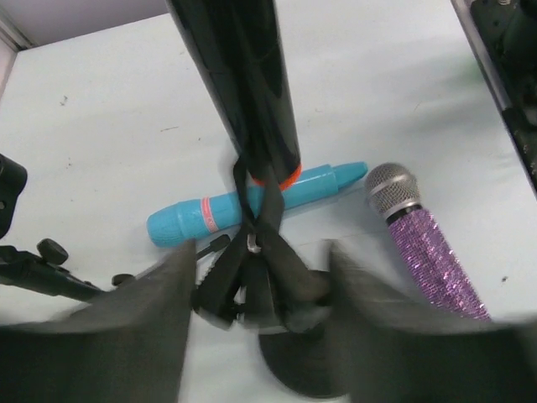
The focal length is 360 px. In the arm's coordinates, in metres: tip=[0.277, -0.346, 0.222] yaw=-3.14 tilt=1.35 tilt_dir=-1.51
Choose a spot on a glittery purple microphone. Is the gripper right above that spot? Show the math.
Glittery purple microphone: at (391, 182)
Where the gripper would land: (263, 248)
Error right in the image ≈ 0.078 m
Error up in the image ≈ 0.117 m
Image right, in the arm's axes = (cos(yaw), sin(yaw)) = (cos(-3.14), sin(-3.14)) = (-1.000, -0.002)
Image up, in the arm's axes = (-sin(yaw), cos(yaw)) = (0.002, -1.000)
Move = error right · image right + error up · image up = 0.078 · (-1.000, -0.002) + 0.117 · (0.002, -1.000) = (-0.078, -0.117) m
Target = tip + move = (0.277, -0.346) + (-0.078, -0.117) = (0.199, -0.463) m
Distance to move = √((-0.078)² + (-0.117)²) = 0.141 m
Lined up (within 0.02 m)? 0.141 ≥ 0.02, so no
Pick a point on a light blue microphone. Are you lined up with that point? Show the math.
Light blue microphone: at (189, 220)
Where the gripper would land: (263, 248)
Error right in the image ≈ -0.122 m
Error up in the image ≈ 0.100 m
Image right, in the arm's axes = (cos(yaw), sin(yaw)) = (cos(-3.14), sin(-3.14)) = (-1.000, -0.002)
Image up, in the arm's axes = (-sin(yaw), cos(yaw)) = (0.002, -1.000)
Move = error right · image right + error up · image up = -0.122 · (-1.000, -0.002) + 0.100 · (0.002, -1.000) = (0.122, -0.100) m
Target = tip + move = (0.277, -0.346) + (0.122, -0.100) = (0.399, -0.446) m
Distance to move = √(0.122² + (-0.100)²) = 0.158 m
Lined up (within 0.02 m)? 0.158 ≥ 0.02, so no
